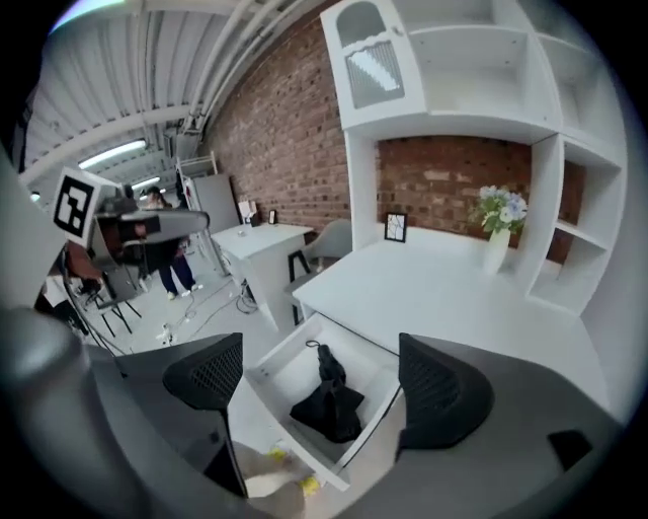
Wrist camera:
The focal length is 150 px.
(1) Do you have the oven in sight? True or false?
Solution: false
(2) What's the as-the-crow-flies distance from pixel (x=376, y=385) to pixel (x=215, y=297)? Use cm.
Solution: 183.5
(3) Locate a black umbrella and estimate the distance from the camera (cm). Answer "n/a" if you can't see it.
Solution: (x=331, y=402), 26.3 cm
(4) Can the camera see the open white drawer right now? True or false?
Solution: true
